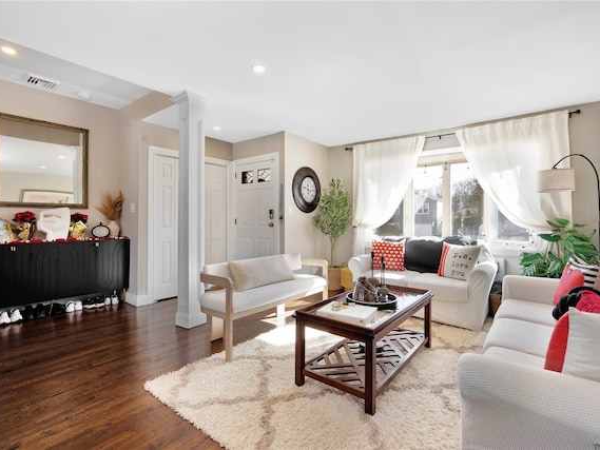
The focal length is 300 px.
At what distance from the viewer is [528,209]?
3368 mm

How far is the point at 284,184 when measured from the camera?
14.2ft

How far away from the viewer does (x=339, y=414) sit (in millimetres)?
1671

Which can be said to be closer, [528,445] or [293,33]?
[528,445]

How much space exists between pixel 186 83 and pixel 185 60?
46 cm

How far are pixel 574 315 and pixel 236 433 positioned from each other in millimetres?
1561

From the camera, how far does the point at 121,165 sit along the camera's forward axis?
4.29 metres

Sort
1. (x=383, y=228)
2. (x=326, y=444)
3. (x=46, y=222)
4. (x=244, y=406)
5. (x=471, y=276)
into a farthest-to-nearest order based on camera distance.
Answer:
1. (x=383, y=228)
2. (x=46, y=222)
3. (x=471, y=276)
4. (x=244, y=406)
5. (x=326, y=444)

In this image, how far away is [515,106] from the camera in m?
3.21

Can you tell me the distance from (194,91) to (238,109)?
57 cm

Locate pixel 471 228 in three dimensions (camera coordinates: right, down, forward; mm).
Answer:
(2327, 43, 3976)

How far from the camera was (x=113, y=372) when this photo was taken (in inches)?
87.2

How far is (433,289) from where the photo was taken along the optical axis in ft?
10.1

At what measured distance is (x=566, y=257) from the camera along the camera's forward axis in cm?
292

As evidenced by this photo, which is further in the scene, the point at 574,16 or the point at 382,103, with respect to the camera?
the point at 382,103

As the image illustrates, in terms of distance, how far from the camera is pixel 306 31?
2.02 m

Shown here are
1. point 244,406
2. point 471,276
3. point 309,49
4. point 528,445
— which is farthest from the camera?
point 471,276

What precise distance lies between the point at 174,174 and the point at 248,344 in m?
2.77

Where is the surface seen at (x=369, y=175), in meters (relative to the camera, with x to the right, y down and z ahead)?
(1.09, -0.77, 4.65)

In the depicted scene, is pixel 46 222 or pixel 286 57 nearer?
pixel 286 57

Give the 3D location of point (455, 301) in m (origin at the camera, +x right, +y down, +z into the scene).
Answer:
(1.57, 0.78, 2.98)

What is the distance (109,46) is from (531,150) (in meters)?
4.24

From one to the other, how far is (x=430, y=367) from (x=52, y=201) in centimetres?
450
